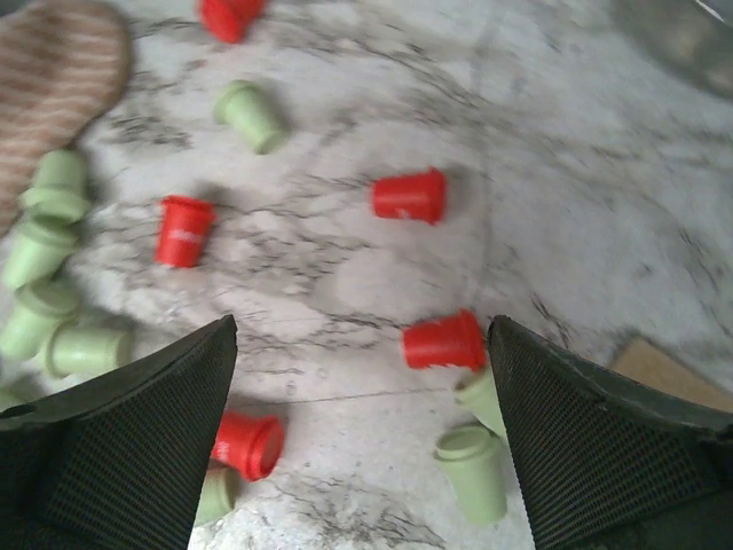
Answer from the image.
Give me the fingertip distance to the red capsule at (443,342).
4.4 in from the fingertips.
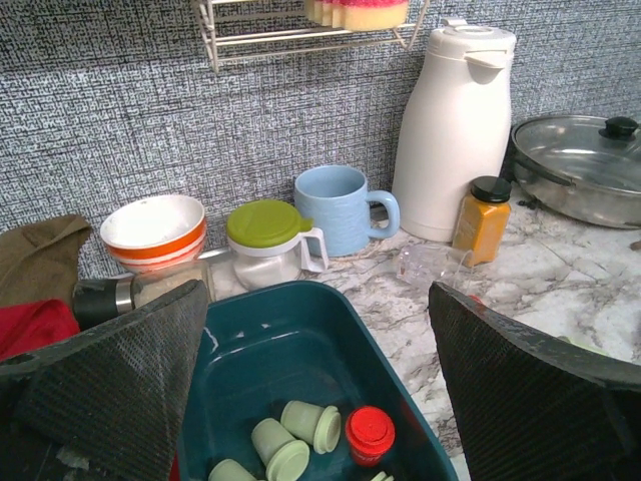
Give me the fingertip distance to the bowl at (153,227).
15.6 in from the fingertips.
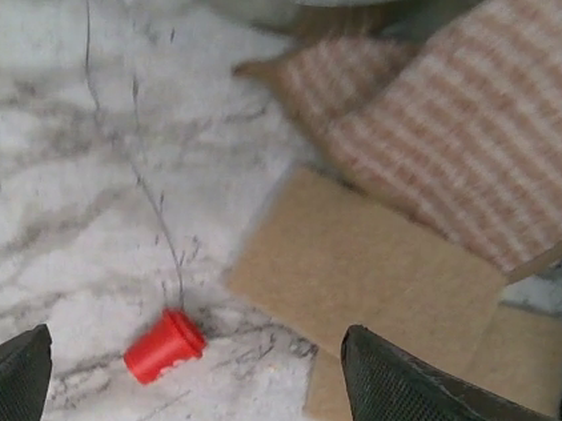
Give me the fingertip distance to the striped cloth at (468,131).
9.7 in from the fingertips.
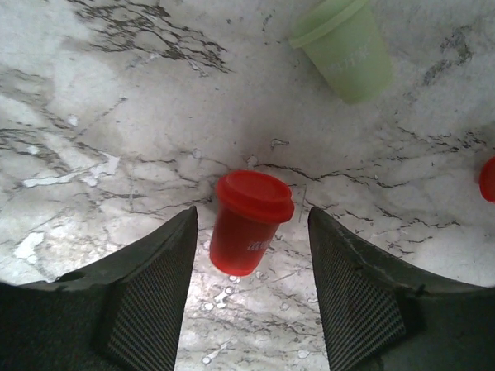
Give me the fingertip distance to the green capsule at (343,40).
3.3 in from the fingertips.
